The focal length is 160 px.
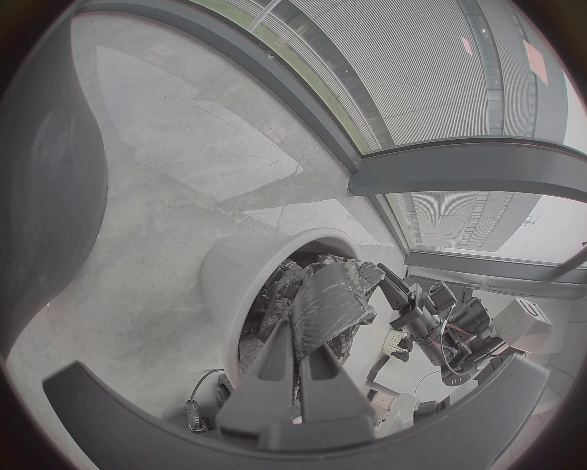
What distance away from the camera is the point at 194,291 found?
10.93 inches

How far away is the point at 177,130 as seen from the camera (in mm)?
224

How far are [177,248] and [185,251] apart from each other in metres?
0.016

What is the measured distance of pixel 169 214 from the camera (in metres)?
0.240

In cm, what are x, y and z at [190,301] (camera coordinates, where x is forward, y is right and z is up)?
(27.3, -21.1, -13.6)

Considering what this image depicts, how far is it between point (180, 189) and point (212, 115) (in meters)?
0.175

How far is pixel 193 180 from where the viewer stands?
0.263 metres

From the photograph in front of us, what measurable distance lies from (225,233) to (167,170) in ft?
0.552

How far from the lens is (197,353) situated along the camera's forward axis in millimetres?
276

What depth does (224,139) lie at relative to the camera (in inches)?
11.48

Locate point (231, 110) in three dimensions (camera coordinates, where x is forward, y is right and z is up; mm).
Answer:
(289, -143, 285)

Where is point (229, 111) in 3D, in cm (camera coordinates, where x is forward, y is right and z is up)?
(28.6, -14.7, 28.0)

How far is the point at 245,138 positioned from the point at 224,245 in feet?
0.810

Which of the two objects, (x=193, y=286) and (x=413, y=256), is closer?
(x=193, y=286)

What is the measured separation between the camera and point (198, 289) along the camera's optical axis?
0.931 ft

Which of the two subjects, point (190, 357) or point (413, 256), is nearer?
point (190, 357)

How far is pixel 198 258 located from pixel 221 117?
0.993 feet

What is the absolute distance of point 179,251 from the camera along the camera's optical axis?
25.7cm

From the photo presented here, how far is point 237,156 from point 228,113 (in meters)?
0.108

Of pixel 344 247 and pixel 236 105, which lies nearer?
pixel 344 247

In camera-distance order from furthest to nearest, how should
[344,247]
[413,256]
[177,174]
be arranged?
[413,256] > [177,174] > [344,247]

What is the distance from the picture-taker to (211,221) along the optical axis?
0.295 m

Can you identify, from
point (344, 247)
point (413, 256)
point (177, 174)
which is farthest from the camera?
point (413, 256)
